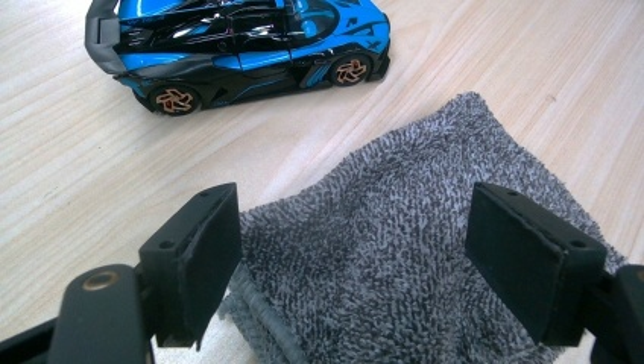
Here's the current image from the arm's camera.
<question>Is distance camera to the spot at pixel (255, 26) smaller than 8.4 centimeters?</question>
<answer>Nope.</answer>
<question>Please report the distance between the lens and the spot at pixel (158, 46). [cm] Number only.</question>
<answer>15.7</answer>
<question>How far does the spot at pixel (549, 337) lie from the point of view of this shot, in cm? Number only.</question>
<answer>6.7</answer>
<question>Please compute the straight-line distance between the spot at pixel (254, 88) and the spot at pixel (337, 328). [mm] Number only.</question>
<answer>121</answer>
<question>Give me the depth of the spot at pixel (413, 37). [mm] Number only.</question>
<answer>206</answer>
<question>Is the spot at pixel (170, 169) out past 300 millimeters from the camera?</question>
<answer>Nope.</answer>
